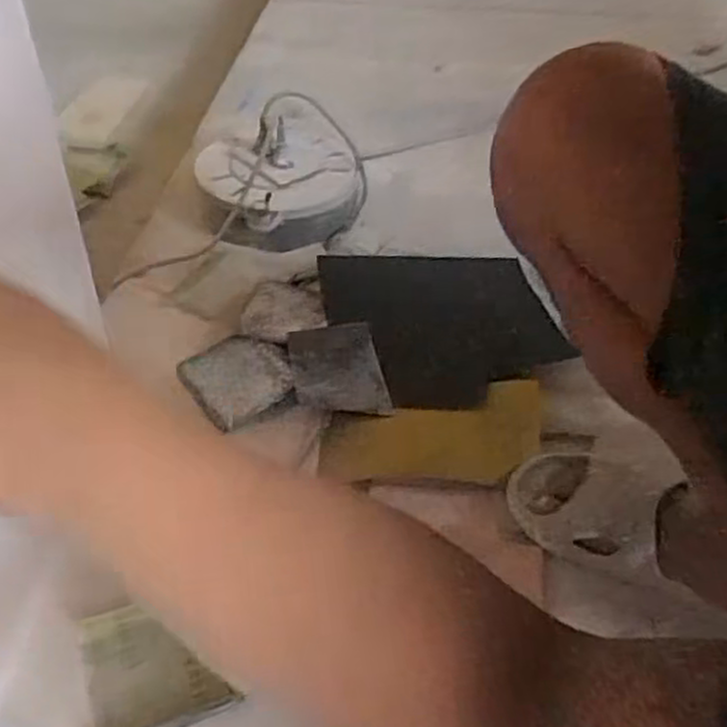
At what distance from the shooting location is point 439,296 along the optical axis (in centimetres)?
92.4

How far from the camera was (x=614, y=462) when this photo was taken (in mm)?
733

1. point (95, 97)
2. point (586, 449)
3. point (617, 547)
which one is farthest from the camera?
point (95, 97)

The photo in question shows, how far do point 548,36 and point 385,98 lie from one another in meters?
0.43

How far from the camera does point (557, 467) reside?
0.73m

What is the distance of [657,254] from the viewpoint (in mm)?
496

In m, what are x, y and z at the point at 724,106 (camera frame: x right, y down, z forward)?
(0.217, -0.155, 0.473)

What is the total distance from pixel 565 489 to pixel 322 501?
1.622 feet

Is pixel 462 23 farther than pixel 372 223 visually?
Yes

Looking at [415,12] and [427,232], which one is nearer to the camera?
[427,232]

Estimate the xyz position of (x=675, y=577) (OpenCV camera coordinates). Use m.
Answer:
(0.259, 0.177, 0.645)

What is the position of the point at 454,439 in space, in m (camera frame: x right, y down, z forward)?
(0.092, 0.078, 0.790)

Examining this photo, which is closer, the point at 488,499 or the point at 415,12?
the point at 488,499

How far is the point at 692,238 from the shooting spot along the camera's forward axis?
488mm

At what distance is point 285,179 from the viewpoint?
102.2 cm

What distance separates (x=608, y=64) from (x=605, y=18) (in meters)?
1.32

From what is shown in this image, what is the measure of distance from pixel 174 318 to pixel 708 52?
1.15 metres

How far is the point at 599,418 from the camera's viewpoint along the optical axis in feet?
2.57

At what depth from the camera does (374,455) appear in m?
0.78

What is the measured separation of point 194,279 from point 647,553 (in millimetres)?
602

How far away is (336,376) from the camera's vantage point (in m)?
0.83

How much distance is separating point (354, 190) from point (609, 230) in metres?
0.59

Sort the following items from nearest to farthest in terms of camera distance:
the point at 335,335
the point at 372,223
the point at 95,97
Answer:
the point at 335,335, the point at 372,223, the point at 95,97
